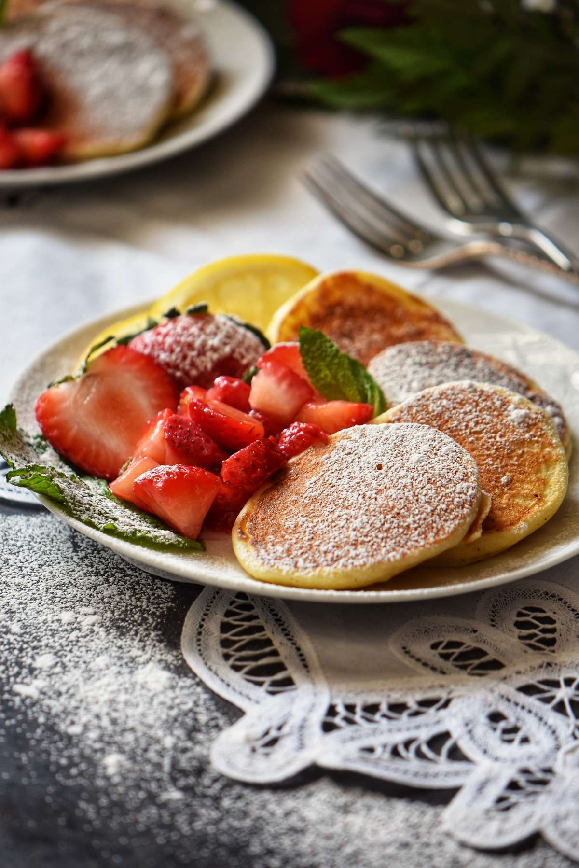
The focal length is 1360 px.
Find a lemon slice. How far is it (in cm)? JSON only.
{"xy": [240, 287], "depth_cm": 48.8}
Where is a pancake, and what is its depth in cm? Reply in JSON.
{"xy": [358, 508], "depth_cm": 37.7}
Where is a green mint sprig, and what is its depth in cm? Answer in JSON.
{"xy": [337, 371], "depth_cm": 42.6}
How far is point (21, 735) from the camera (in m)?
0.35
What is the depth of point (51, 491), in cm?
38.8
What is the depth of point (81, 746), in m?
0.35
